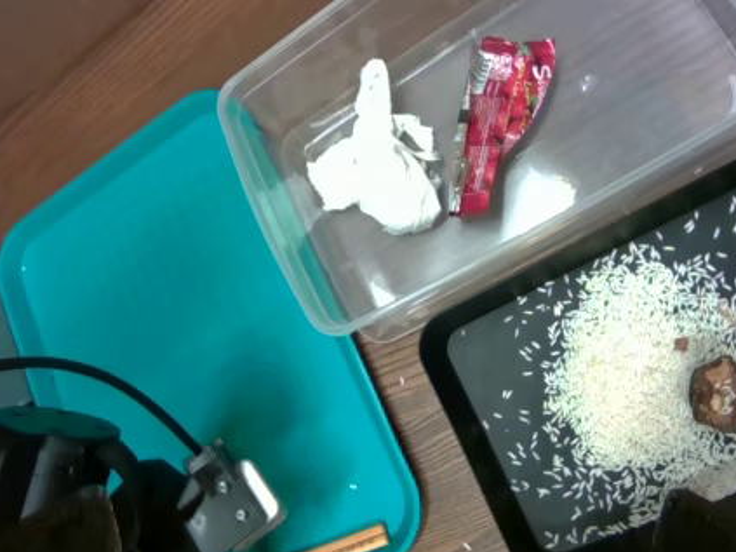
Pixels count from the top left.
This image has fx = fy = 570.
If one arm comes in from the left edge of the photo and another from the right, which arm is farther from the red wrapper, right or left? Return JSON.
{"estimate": "left"}

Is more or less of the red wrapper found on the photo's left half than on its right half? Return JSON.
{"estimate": "less"}

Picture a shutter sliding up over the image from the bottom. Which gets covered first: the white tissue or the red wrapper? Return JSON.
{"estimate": "the white tissue"}

